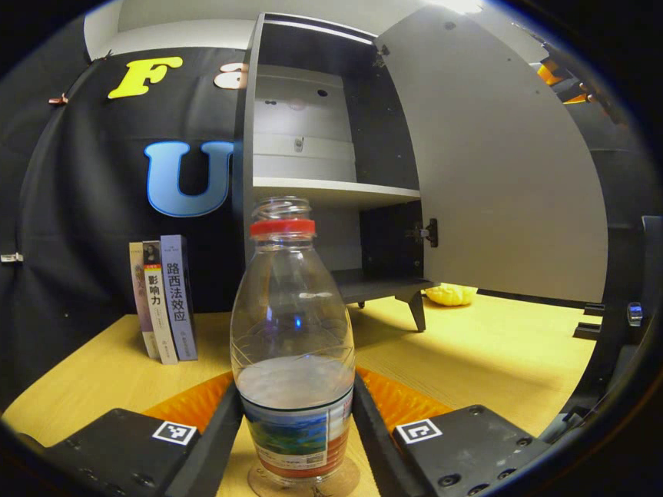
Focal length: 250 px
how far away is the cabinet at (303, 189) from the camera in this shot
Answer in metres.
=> Approx. 0.38m
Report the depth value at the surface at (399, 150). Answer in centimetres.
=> Approx. 55cm
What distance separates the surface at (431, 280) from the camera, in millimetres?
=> Approx. 471mm
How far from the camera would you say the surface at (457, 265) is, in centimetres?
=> Approx. 41cm
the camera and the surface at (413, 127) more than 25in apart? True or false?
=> False
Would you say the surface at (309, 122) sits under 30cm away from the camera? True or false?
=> False
